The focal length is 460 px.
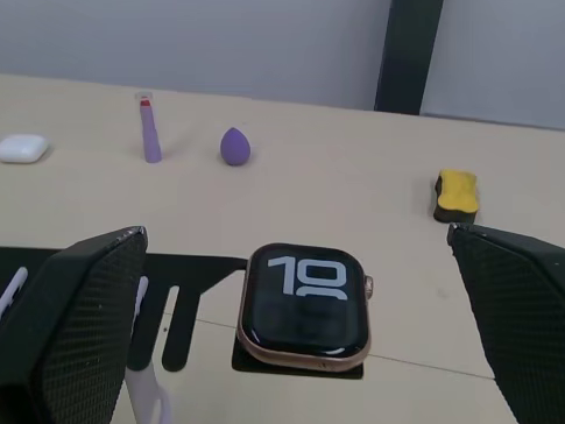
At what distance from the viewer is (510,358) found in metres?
0.085

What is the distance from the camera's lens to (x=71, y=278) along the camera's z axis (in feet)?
0.224

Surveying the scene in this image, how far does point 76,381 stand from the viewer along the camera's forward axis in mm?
65

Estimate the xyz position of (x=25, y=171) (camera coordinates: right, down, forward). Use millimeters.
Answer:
(-296, -46, 500)

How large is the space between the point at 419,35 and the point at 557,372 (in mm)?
789

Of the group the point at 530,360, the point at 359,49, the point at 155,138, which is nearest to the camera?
the point at 530,360

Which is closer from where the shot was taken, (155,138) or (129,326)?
(129,326)

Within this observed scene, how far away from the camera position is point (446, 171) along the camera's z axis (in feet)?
1.547

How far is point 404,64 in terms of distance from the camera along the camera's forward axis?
2.621 feet

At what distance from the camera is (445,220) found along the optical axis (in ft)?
1.459

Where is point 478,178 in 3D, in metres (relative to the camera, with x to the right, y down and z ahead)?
(0.212, -0.036, 0.508)

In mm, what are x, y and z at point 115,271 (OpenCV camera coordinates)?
(-31, 11, 82)

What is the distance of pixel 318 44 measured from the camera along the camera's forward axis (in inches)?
33.54

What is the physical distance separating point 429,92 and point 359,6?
200mm

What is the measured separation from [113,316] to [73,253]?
13mm

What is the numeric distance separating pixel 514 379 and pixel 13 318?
8.3cm

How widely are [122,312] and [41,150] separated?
1.715ft

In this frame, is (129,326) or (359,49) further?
(359,49)

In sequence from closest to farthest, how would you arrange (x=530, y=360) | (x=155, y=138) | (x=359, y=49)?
1. (x=530, y=360)
2. (x=155, y=138)
3. (x=359, y=49)

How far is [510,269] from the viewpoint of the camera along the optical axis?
8.3 centimetres

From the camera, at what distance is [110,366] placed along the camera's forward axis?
0.258 feet
